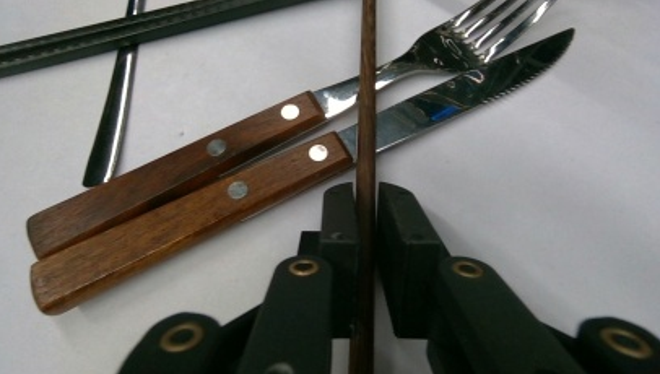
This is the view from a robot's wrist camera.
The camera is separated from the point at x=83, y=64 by 13.7 centimetres.
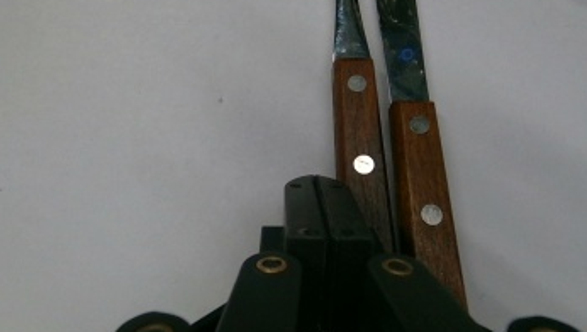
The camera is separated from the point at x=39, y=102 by 12.3 centimetres.
